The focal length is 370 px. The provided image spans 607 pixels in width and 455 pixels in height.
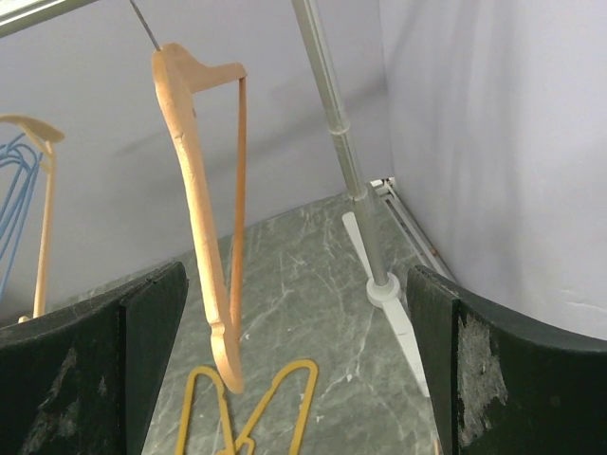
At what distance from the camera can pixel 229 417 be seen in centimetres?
57.5

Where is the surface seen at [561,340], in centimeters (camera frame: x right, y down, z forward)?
(4.9, 2.3, 7.2)

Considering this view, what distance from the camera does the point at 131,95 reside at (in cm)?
58.2

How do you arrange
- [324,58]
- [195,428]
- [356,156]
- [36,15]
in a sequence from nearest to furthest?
1. [36,15]
2. [324,58]
3. [356,156]
4. [195,428]

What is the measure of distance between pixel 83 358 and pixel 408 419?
53.5cm

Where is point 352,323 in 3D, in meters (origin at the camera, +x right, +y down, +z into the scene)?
(0.071, 0.167, 0.631)

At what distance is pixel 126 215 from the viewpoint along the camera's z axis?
0.731 m

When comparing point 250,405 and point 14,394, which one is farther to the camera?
point 250,405

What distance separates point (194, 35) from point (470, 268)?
0.560 meters

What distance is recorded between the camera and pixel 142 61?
550 millimetres

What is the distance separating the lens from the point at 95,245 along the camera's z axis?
756 mm

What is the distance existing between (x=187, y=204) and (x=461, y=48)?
0.562 m

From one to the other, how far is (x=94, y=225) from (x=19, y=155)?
0.609 feet

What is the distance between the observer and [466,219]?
1.830 feet

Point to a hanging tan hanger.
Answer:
(194,209)

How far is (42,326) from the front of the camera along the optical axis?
83 millimetres

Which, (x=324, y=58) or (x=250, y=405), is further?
(x=250, y=405)

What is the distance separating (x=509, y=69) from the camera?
35.5cm
